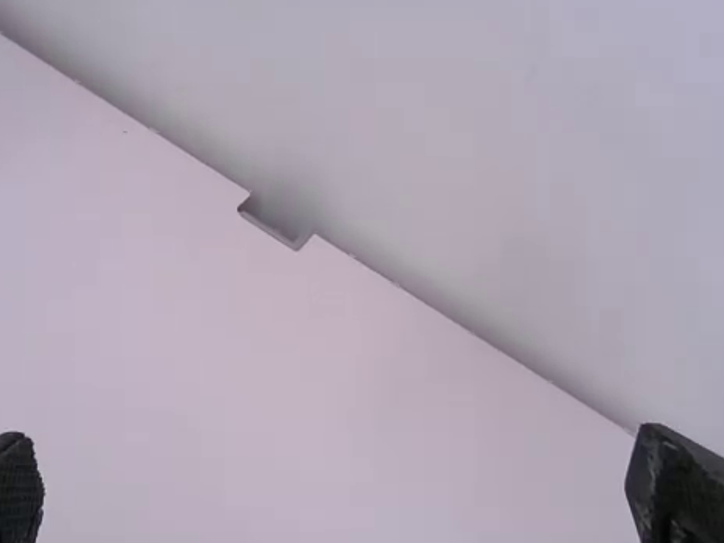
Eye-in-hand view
depth to point x=531, y=351 (centimeters): 54.9
dist point x=24, y=393 to point x=404, y=248 (centimeters): 31.5
point x=142, y=535 depth estimate (centimeters): 33.2
